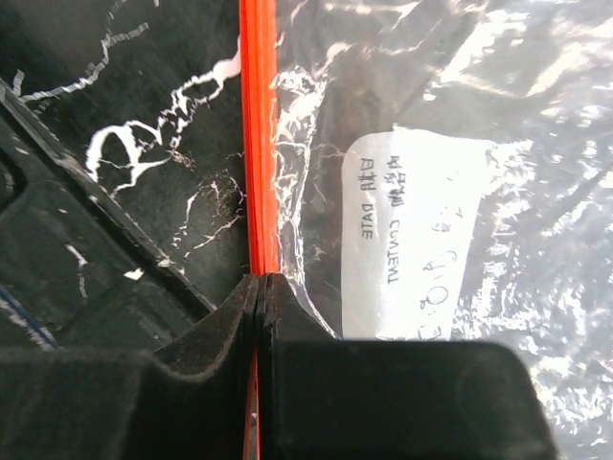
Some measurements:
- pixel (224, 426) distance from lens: 0.072 metres
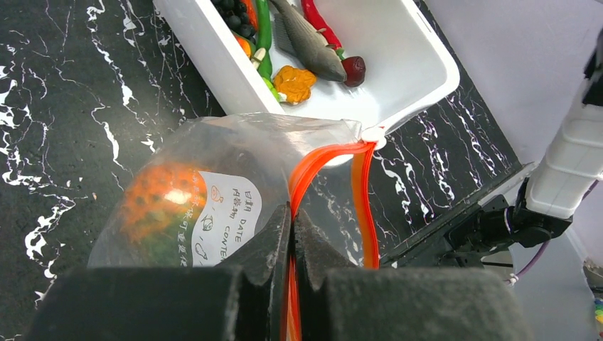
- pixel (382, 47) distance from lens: 0.497 metres
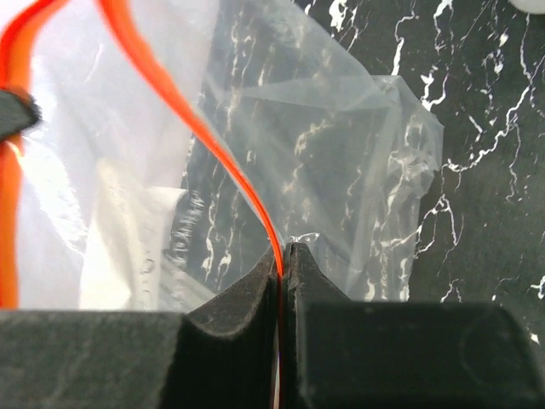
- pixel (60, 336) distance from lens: 0.034 metres
